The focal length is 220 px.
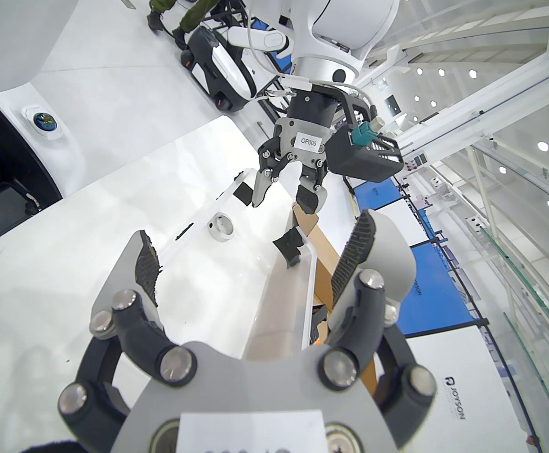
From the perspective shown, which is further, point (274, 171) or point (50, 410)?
point (274, 171)

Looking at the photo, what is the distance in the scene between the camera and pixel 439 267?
3188mm

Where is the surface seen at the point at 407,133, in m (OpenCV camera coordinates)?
(3.092, -2.175, 5.002)

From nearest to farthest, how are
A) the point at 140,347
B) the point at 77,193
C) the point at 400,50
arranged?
the point at 140,347 → the point at 77,193 → the point at 400,50

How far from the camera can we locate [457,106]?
441.5 cm

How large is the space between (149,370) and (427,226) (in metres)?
4.928

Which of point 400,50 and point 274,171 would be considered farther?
point 400,50

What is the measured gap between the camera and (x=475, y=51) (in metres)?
3.796

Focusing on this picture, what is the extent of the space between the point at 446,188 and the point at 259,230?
6616 millimetres

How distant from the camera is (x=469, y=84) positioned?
4.249 m

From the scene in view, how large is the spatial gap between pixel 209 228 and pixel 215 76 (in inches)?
73.74

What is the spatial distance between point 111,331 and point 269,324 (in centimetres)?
27.2

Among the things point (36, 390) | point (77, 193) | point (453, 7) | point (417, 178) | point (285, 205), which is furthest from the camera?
point (417, 178)

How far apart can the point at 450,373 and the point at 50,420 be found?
3.201m

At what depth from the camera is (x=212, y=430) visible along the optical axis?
0.045 meters

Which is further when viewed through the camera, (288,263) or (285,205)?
(285,205)

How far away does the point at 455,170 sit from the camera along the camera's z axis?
5.513m

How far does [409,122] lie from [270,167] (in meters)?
6.759

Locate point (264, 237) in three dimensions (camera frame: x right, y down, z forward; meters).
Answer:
(-0.026, 0.025, 0.458)

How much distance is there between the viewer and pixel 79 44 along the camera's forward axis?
3.206ft

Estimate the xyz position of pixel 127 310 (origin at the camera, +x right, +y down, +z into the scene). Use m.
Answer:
(-0.050, 0.028, 0.069)

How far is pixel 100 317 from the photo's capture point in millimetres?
72

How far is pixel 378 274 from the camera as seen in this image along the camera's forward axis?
0.084 m
